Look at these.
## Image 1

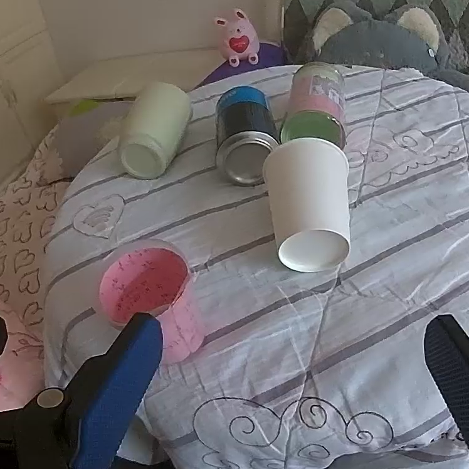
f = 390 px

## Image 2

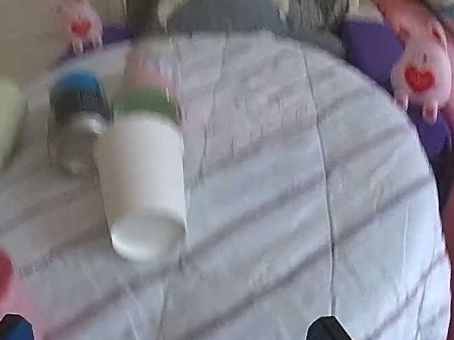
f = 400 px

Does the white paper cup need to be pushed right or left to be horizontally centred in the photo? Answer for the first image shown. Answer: left
